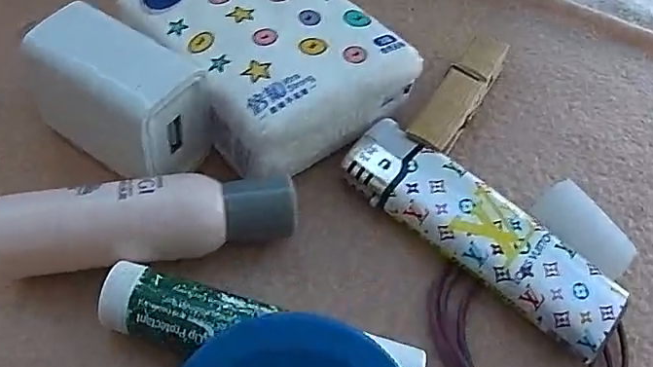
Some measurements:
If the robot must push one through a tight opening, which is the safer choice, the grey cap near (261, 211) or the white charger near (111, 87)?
the grey cap

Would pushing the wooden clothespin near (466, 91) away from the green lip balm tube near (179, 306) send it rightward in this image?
yes

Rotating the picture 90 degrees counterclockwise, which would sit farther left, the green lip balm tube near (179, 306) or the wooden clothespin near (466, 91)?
the wooden clothespin

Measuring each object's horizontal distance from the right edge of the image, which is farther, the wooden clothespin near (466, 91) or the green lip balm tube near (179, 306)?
the green lip balm tube

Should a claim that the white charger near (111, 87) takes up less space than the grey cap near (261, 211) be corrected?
yes

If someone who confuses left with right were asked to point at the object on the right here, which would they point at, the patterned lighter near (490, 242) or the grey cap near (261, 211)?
the grey cap

